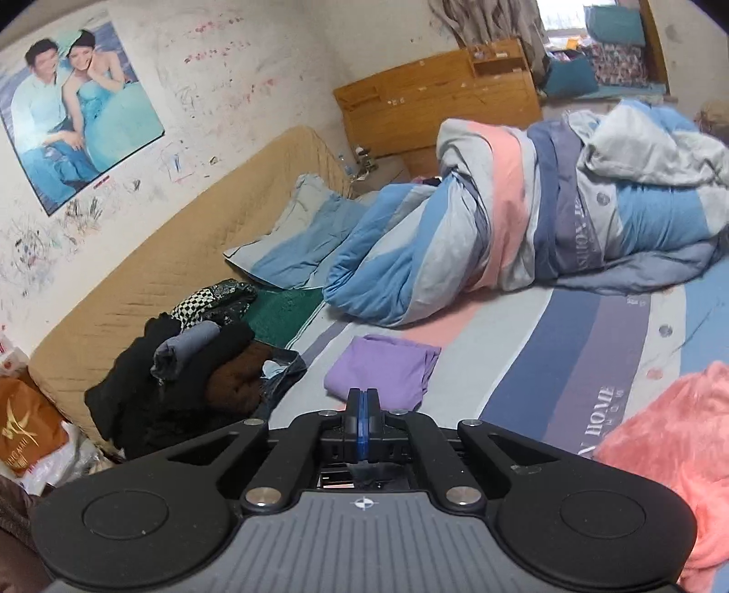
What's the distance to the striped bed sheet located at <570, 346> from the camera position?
693 millimetres
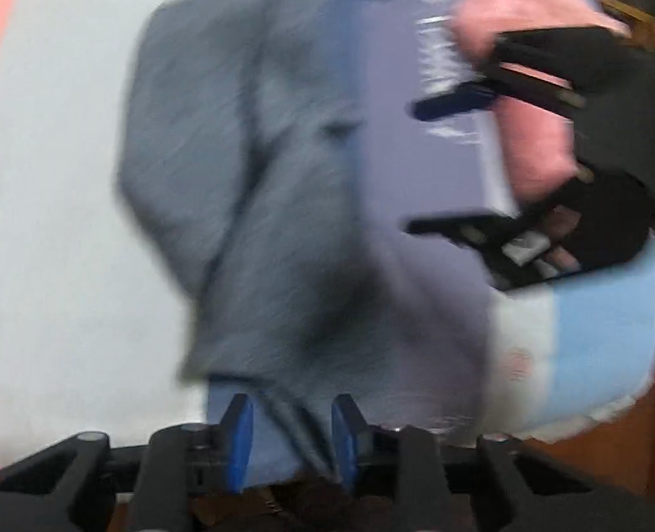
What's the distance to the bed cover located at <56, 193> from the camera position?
349 millimetres
